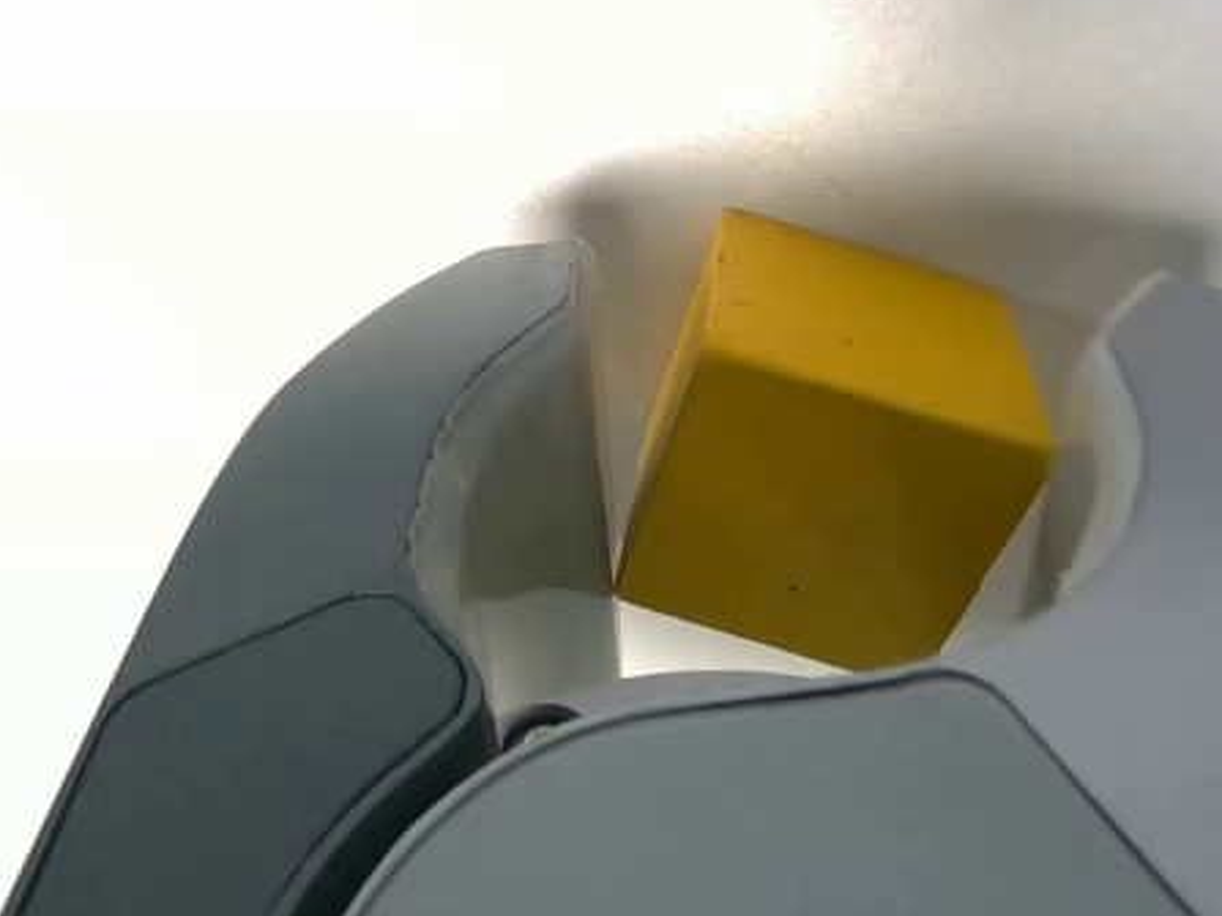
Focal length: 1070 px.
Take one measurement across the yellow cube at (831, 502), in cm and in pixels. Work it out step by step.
Real size ≈ 5.3 cm
Edges: (786, 649), (907, 260)
Size in pixels = √((907 - 786)² + (649 - 260)²) = 407 px
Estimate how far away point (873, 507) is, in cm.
11.5
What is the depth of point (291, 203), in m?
0.16
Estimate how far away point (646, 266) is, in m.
0.15
